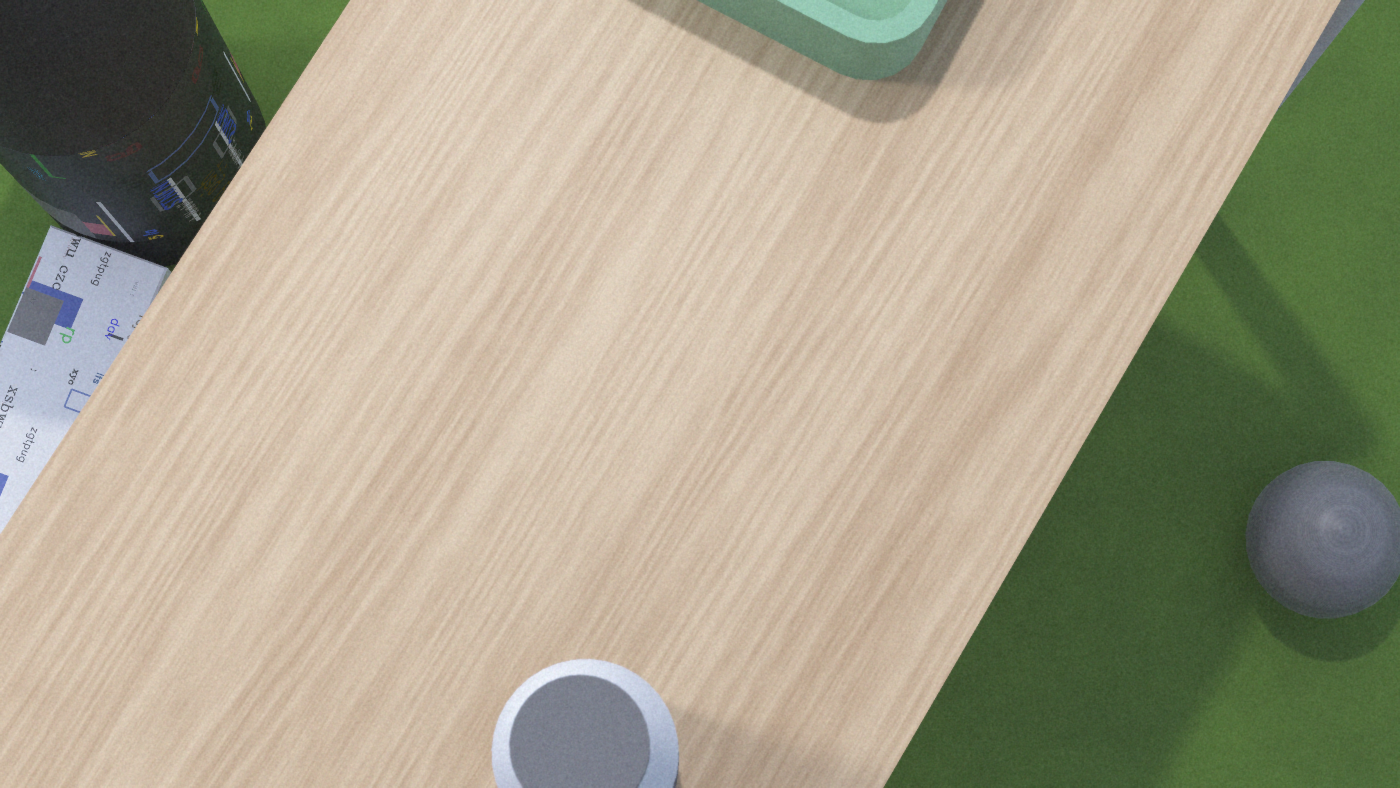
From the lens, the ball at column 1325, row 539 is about 0.909 m away.
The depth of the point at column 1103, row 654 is 0.957 m.
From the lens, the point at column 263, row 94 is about 0.992 m away.
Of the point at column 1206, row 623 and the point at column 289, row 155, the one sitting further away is the point at column 1206, row 623.
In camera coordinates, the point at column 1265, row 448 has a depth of 0.971 m.
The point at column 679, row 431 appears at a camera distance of 0.689 m.
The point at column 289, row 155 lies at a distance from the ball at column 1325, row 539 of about 0.406 m.
